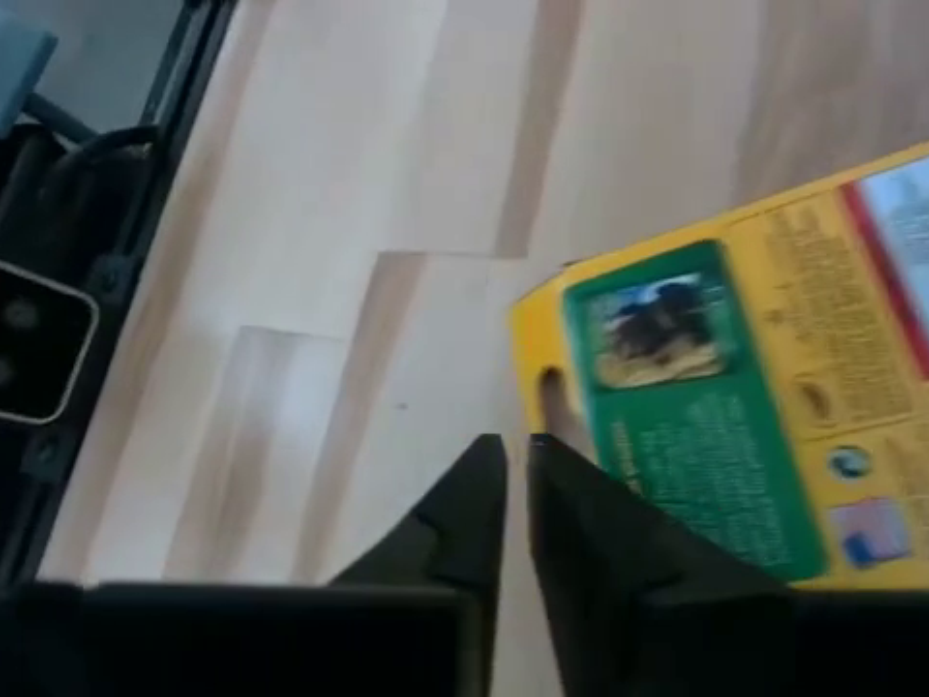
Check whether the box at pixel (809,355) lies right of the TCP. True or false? True.
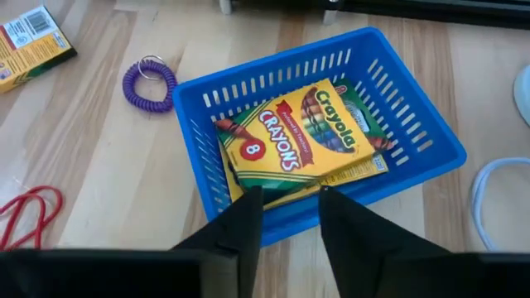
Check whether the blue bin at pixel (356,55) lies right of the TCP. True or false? True.
